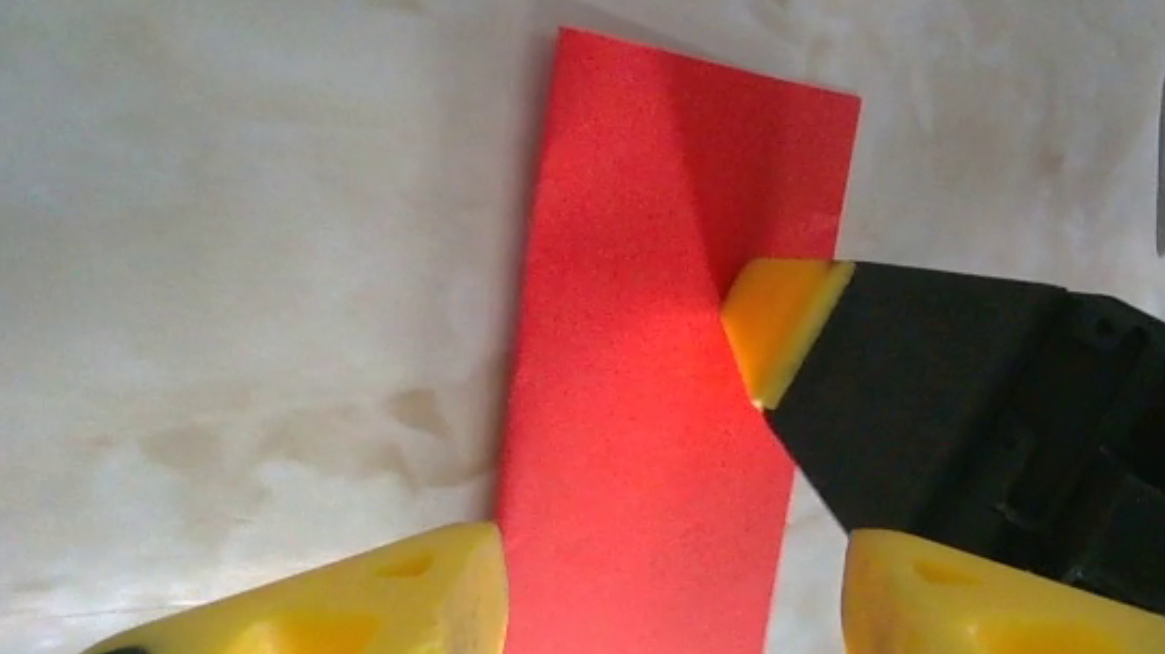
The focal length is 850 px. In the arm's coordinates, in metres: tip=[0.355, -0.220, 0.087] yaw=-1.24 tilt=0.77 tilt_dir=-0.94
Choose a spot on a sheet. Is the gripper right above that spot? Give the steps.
Sheet: pixel (642, 489)
Spot straight below the gripper: (388, 381)
Error right in the picture ≈ 0.054 m
Error up in the picture ≈ -0.040 m
Picture right, in the arm's axes = (cos(yaw), sin(yaw)) = (cos(-1.24), sin(-1.24)) = (0.325, -0.946)
Picture up, in the arm's axes = (-sin(yaw), cos(yaw)) = (0.946, 0.325)
Move = error right · picture right + error up · picture up = 0.054 · (0.325, -0.946) + (-0.040) · (0.946, 0.325) = (-0.020, -0.064) m
New position = tip + move = (0.355, -0.220) + (-0.020, -0.064) = (0.335, -0.284) m
Length of the move = √((-0.020)² + (-0.064)²) = 0.067 m
Lined up (within 0.02 m)? 0.067 ≥ 0.02, so no
